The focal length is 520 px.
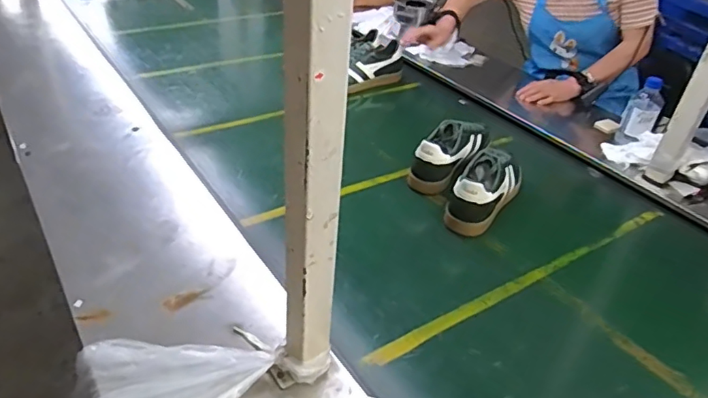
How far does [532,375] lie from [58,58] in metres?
1.502

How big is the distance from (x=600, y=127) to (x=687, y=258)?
39.0 cm

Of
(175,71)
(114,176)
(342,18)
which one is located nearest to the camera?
(342,18)

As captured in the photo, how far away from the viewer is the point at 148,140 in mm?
1149

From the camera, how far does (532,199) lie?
4.620ft

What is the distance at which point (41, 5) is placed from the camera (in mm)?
2097

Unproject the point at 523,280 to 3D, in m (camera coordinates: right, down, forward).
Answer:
(0.297, 0.142, 0.912)

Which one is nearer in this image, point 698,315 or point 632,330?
point 698,315

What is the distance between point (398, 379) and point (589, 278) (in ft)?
3.028

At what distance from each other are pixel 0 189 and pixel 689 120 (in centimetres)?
261.1

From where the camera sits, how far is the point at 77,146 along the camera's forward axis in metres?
1.099

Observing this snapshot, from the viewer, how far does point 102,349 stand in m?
0.682

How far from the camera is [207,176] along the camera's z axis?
1.072 meters

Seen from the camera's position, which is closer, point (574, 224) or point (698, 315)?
point (698, 315)

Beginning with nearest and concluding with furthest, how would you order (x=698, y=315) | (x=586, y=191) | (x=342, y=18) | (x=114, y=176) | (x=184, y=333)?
(x=342, y=18)
(x=184, y=333)
(x=114, y=176)
(x=698, y=315)
(x=586, y=191)

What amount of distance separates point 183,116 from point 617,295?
1232mm

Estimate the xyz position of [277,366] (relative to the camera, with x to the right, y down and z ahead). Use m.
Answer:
(-0.099, 0.217, 0.676)

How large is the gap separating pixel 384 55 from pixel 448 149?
0.532 metres

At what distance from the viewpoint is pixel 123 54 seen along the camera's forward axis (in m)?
1.619

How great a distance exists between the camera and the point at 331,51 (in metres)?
0.417

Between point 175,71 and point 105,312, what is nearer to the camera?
point 105,312

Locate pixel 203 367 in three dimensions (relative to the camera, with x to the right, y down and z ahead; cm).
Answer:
(-18.7, 20.9, 64.9)

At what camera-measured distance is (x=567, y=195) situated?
1.343 metres
